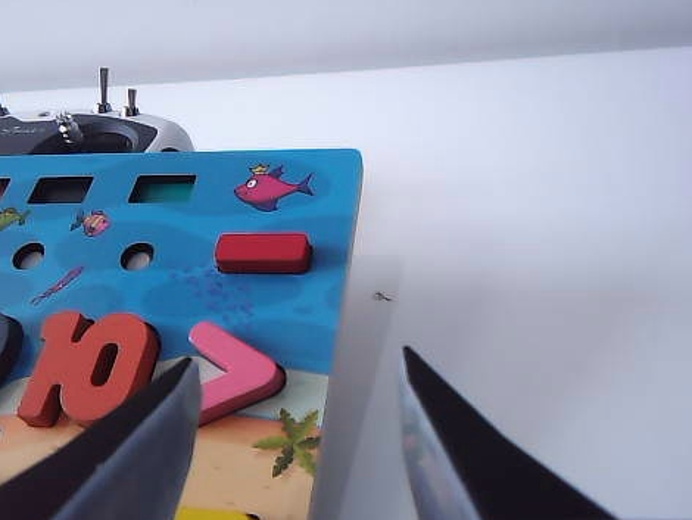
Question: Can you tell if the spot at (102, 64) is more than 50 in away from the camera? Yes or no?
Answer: no

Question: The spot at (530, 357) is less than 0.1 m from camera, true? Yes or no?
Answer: no

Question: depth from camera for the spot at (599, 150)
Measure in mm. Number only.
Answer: 375

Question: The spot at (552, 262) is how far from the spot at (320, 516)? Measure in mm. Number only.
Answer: 156

